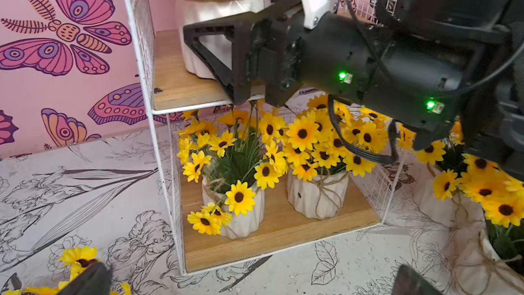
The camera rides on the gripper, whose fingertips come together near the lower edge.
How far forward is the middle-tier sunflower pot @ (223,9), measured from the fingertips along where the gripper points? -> The gripper's remaining advance to be level with the middle-tier sunflower pot @ (223,9) is 197 mm.
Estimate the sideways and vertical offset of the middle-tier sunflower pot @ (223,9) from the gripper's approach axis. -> In the gripper's own frame, pointing the fingers straight at the middle-tier sunflower pot @ (223,9) calls for a shift of 24 mm left and 56 mm up.
